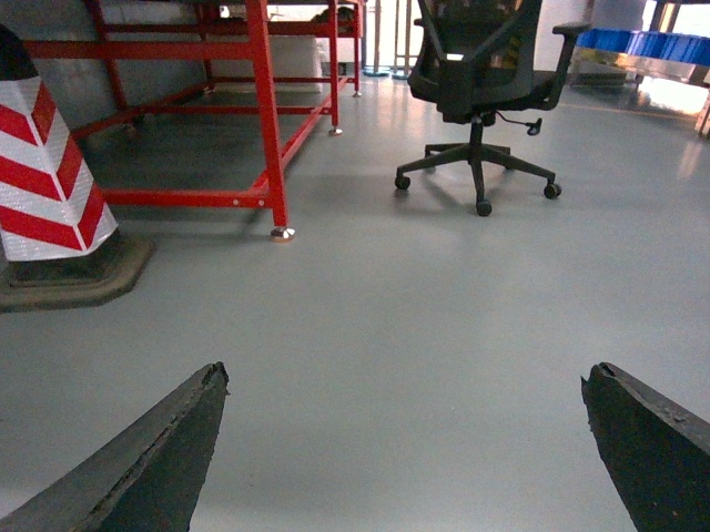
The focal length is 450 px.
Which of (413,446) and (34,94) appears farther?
(34,94)

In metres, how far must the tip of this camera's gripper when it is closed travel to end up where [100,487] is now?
0.06

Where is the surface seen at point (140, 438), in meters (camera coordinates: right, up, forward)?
(-0.038, -0.028, 0.076)

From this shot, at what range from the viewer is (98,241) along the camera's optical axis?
46.24 inches

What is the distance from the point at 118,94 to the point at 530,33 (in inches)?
90.86

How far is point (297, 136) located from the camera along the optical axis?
77.00 inches

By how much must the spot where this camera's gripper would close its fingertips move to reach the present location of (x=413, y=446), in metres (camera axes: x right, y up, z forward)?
(0.080, -0.275, 0.672)

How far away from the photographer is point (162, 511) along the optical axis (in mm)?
78

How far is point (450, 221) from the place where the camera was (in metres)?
1.56

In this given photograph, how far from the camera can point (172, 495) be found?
0.265ft

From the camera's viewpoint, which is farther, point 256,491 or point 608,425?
point 256,491

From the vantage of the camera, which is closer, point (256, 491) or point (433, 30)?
point (256, 491)

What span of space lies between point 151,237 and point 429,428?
111.2cm

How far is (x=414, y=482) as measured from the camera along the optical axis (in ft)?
2.35

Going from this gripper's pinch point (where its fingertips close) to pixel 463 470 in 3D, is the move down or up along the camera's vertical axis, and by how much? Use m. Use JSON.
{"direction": "down", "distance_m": 0.300}

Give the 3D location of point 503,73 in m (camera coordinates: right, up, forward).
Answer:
(0.465, 0.669, 1.459)

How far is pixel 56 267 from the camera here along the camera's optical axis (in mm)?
1129

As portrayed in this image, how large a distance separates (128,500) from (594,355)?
3.465 ft

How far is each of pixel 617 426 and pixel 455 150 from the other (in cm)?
180.4

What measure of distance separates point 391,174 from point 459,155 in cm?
33.6

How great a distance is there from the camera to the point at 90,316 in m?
1.08

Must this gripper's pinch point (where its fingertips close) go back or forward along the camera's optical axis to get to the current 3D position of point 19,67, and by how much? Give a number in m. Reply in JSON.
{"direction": "forward", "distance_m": 0.878}

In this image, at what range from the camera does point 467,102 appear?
1.49 meters

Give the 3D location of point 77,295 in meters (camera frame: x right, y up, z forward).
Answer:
(-0.714, -0.049, 1.108)

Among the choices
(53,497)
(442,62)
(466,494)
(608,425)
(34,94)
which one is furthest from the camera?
(442,62)

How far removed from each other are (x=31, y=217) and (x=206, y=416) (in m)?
1.26

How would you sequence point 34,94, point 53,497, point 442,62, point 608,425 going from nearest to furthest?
point 53,497
point 608,425
point 34,94
point 442,62
